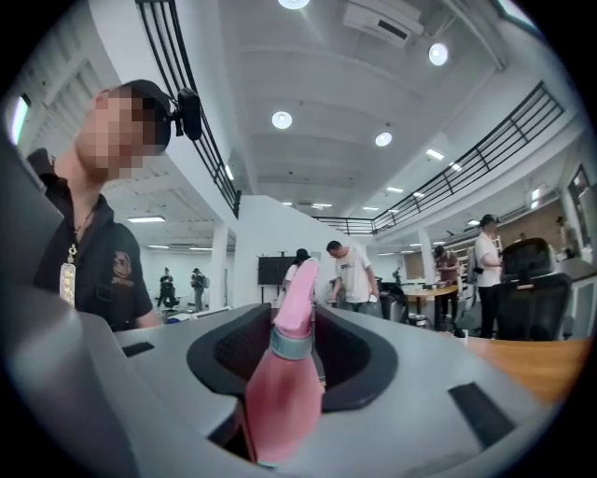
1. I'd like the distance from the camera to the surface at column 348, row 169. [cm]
About 464.9cm
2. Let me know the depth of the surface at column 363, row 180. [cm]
About 507.6cm
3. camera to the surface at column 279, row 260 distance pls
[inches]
About 128.6in
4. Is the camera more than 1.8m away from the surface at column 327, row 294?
Yep
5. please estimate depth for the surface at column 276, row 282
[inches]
About 122.6in
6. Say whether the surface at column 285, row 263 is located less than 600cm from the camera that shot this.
Yep
